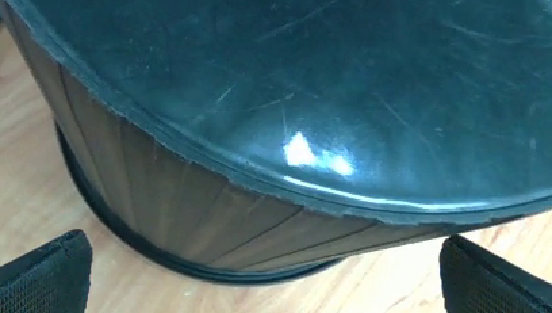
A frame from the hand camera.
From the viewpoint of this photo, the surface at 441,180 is 10.5 cm away.
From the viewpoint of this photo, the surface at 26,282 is 10.9 cm away.
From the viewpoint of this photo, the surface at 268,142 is 10.1 cm away.
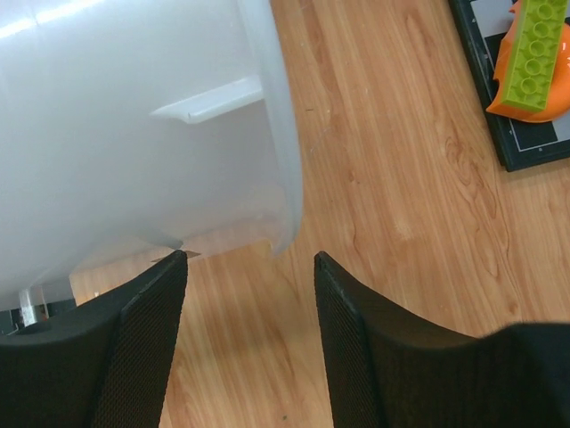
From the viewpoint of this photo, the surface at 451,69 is 36.4 cm away.
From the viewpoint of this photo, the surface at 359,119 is 35.3 cm away.
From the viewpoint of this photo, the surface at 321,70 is 35.5 cm away.
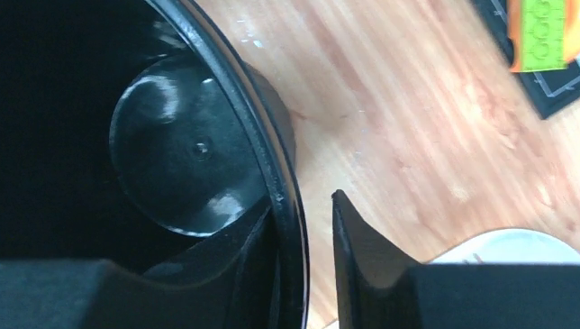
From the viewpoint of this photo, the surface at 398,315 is 4.4 cm away.
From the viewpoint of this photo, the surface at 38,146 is 20.3 cm away.
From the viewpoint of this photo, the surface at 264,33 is 36.0 cm away.
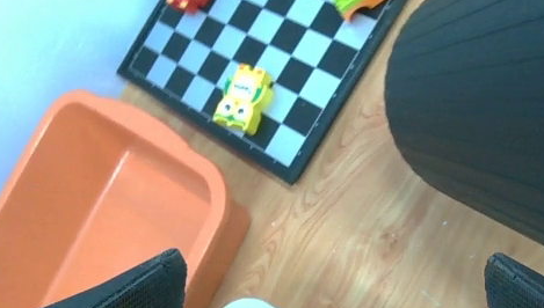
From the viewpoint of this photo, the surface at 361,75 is 53.8 cm away.
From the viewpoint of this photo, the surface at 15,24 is 58.8 cm away.
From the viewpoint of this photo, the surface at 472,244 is 43.5 cm away.
